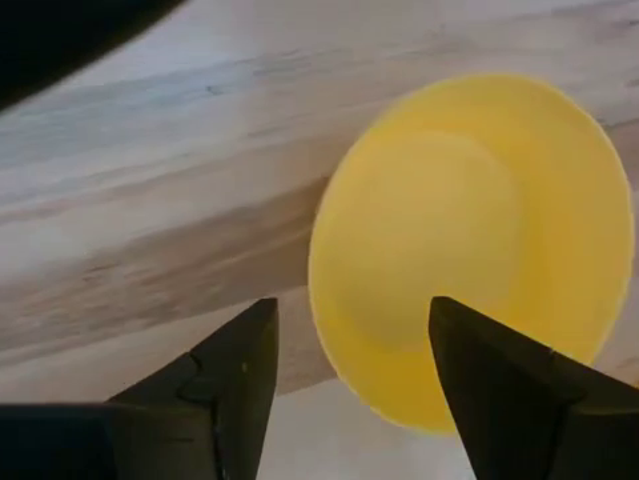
Looking at this photo, what's the depth of the point at (201, 238)? (Unit: meters) 0.163 m
Give the 3D distance separating the point at (157, 39) and the point at (230, 107). (Unit: meters) 0.033 m
Any idea how far the point at (52, 43) is from the point at (201, 238)? (Unit: meters) 0.080 m
How far back from the lens is the point at (157, 39)? (Unit: meters) 0.149 m
Give me the difference in range between the point at (627, 358) and the point at (17, 138), the first being farther. (Unit: meters) 0.091 m
So how far is the point at (627, 358) from the point at (350, 428)? (Unit: meters) 0.161 m
I'm trying to figure out how much farther back the point at (350, 428) is than the point at (52, 43). Any idea? (Unit: meters) 0.051 m
Range to the point at (230, 107)? (Unit: meters) 0.159 m
